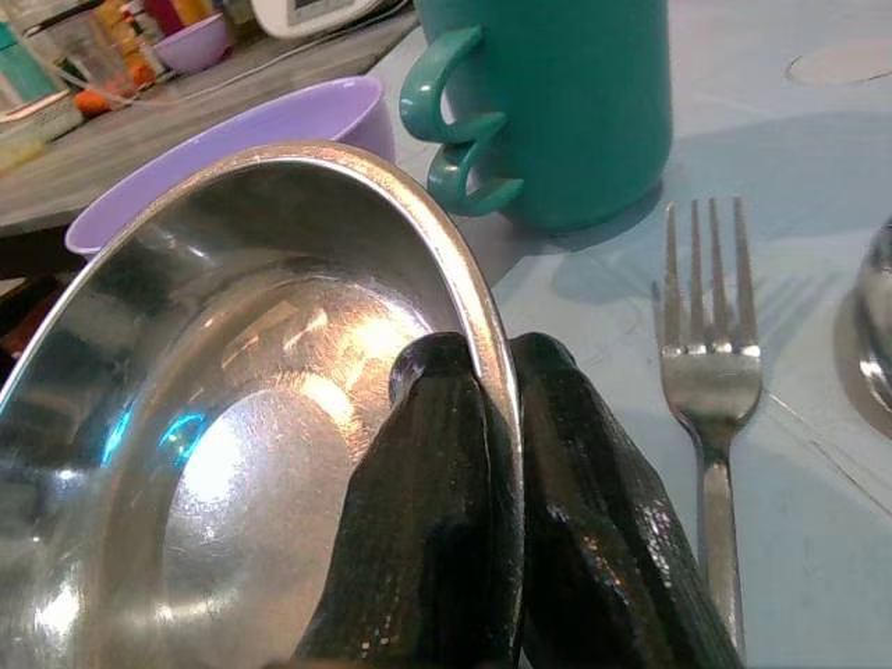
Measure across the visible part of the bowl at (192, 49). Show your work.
Physical span ≈ 12.0 cm
Edge pixels: (164, 63), (227, 32)
Span in the image = sqrt((227 - 164)^2 + (63 - 32)^2) = 70 px
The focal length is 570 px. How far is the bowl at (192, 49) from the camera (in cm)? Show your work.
Depth = focal length * physical span / span in the image = 570 * 12.0 / 70 = 97.7 cm
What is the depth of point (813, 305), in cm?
14.8
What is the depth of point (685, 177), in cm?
21.4
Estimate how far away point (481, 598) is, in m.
0.062
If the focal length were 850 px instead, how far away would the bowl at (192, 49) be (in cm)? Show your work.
Depth = focal length * physical span / span in the image = 850 * 12.0 / 70 = 145.7 cm
